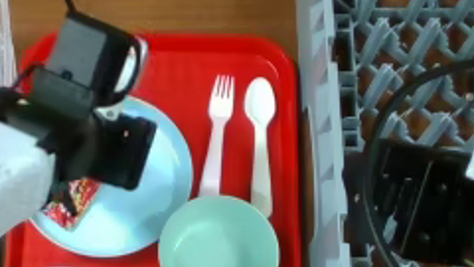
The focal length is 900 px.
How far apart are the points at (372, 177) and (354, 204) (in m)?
0.038
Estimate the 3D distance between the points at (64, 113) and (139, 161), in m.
0.190
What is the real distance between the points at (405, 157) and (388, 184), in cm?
2.0
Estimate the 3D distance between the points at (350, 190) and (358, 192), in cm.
0.7
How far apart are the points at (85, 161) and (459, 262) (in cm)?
27.4
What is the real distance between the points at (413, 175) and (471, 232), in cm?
4.9
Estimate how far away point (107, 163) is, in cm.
81.4
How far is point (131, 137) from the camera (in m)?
0.807
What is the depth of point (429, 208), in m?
0.542
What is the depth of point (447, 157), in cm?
53.9
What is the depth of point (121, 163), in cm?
81.2
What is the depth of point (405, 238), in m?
0.546
